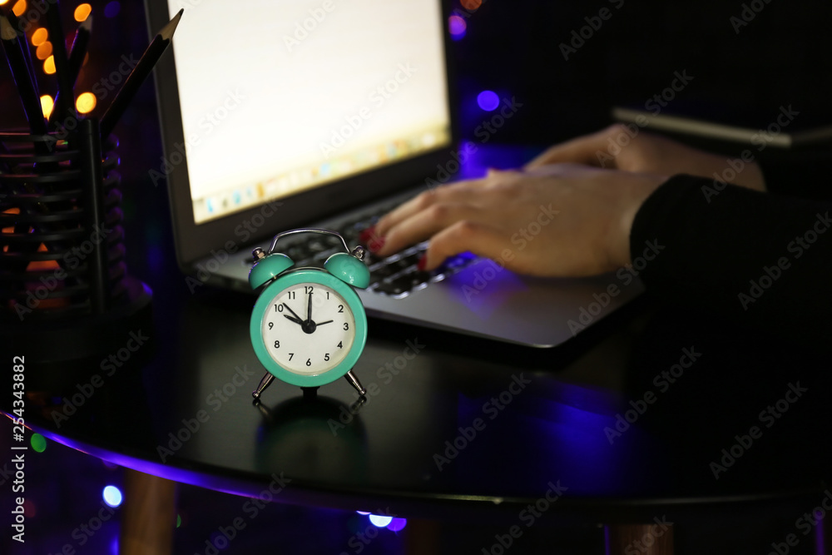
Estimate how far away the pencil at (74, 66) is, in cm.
67.1
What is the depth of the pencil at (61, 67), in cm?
62.1
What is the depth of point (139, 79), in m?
0.624
